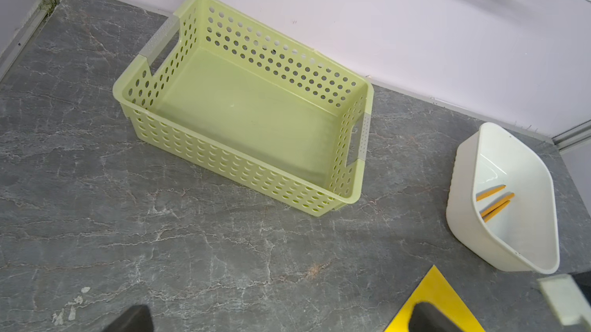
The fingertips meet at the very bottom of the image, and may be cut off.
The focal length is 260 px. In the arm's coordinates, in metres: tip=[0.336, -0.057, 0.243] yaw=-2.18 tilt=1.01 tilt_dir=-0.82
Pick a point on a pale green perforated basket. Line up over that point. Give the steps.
Pale green perforated basket: pixel (245, 103)
Where the gripper would land: (206, 328)
Gap right in the picture: about 0.026 m
Gap up in the picture: about 0.294 m
Picture right, in the arm's axes = (cos(yaw), sin(yaw)) = (cos(-2.18), sin(-2.18)) = (-0.572, -0.820)
Picture up, in the arm's axes = (-sin(yaw), cos(yaw)) = (0.820, -0.572)
Move = gap right * picture right + gap up * picture up = 0.026 * (-0.572, -0.820) + 0.294 * (0.820, -0.572) = (0.226, -0.189) m
Goal = tip + move = (0.336, -0.057) + (0.226, -0.189) = (0.562, -0.246) m
Length of the move = sqrt(0.226^2 + (-0.189)^2) = 0.295 m
Lined up already (within 0.02 m)? 0.295 >= 0.02, so no
